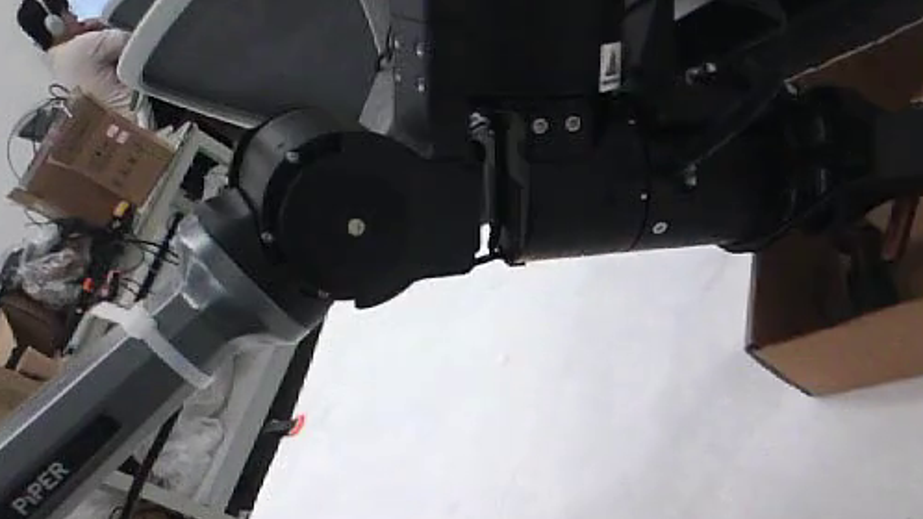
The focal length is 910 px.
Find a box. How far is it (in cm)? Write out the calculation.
Pixel: (97, 164)
Edges: (66, 216), (128, 119)
Size in pixels = √((128 - 66)² + (216 - 119)²) = 115 px
Actual size ≈ 29.5 cm
Distance from the camera = focal length · actual size / size in pixels = 910 · 29.5 / 115 = 233.4 cm
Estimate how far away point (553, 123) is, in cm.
28.9
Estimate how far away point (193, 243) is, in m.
0.300
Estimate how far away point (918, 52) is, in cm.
40.6
